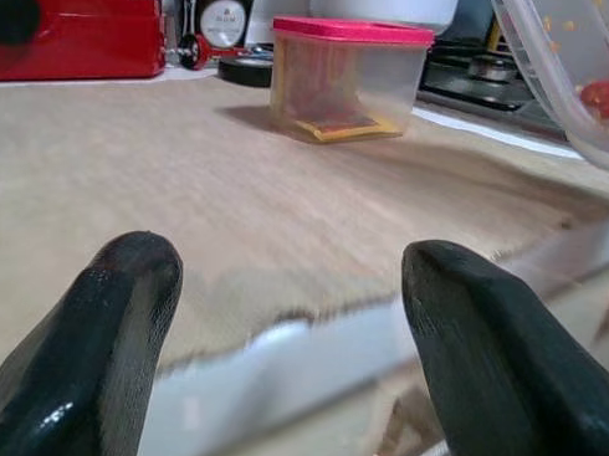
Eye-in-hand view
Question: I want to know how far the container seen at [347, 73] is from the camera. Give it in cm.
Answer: Approx. 29.8 cm.

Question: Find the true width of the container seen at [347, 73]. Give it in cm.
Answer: Approx. 9.4 cm.

